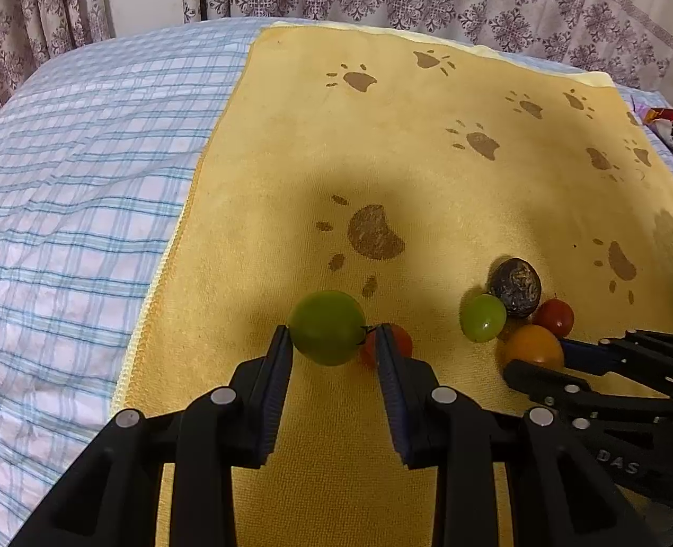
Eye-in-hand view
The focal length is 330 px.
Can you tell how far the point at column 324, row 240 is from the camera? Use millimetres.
207 millimetres

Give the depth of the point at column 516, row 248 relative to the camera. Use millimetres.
225 millimetres

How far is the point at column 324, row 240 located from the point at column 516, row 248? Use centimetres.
14.9 centimetres

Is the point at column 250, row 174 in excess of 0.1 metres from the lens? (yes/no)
Yes

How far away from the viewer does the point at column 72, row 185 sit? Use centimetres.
21.9 centimetres

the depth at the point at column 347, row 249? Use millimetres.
206 millimetres

